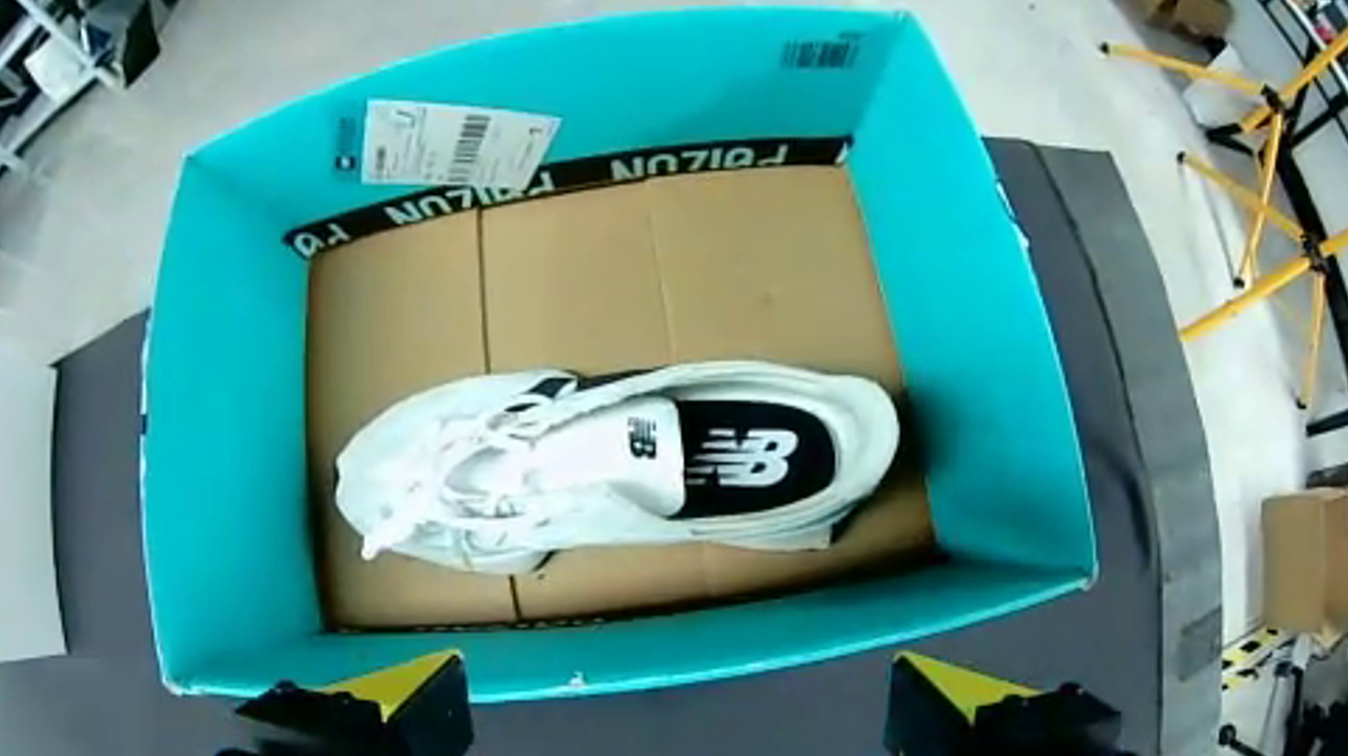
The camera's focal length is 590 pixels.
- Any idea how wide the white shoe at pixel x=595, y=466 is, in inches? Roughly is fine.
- 3 inches
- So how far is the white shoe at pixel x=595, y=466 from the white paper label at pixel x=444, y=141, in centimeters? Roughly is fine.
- 21 centimeters
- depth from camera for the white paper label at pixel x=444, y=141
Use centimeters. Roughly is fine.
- 28 centimeters
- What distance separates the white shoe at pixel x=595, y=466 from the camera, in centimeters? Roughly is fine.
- 25 centimeters
